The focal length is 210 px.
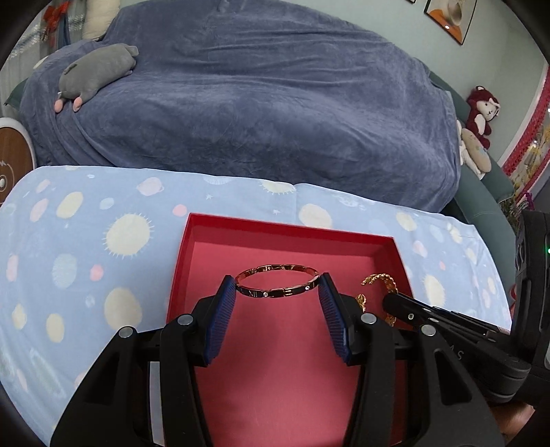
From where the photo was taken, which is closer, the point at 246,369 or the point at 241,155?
the point at 246,369

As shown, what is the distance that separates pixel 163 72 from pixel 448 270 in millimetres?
1234

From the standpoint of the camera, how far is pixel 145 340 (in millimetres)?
66

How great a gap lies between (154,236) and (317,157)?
61.4cm

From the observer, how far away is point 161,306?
0.17 metres

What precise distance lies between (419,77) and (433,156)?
1.992 ft

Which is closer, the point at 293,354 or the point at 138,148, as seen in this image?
the point at 293,354

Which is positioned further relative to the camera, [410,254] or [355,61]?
[355,61]

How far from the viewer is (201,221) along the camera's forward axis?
0.20 meters

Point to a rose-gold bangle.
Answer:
(275, 292)

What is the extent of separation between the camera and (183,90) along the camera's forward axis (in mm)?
594

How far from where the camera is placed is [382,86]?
32.89 inches

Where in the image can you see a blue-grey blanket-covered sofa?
[275, 103]

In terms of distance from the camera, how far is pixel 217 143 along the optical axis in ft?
2.06

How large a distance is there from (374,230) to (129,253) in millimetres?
339

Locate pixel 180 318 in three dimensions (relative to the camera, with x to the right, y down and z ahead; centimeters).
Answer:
(-4.0, 4.0, 7.6)

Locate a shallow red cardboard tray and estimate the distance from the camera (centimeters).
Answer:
(179, 261), 15.9 centimeters

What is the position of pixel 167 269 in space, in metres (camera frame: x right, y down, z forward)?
(-0.113, 0.048, 0.198)

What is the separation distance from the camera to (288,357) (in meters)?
0.17

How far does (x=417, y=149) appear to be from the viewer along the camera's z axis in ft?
2.52
